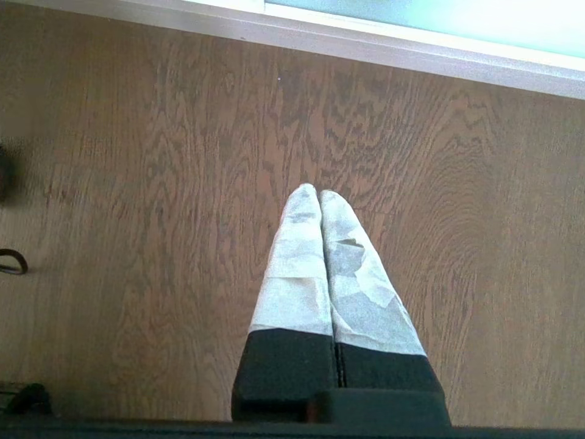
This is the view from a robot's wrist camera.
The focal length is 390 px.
Along the viewing direction, how far away is point (303, 105)?
Answer:
Relative to the camera, point (303, 105) sits at a depth of 0.594m.
What depth does the camera see point (387, 236) at?
Answer:
From the lens, point (387, 236) is about 0.603m away.
Can you estimate how far point (67, 275) is from point (289, 174)?
Answer:
A string stretched from point (289, 174) to point (67, 275) would measure 0.364m.
What's the distance from my viewpoint to point (497, 352)?
Answer:
Relative to the camera, point (497, 352) sits at a depth of 0.612m.
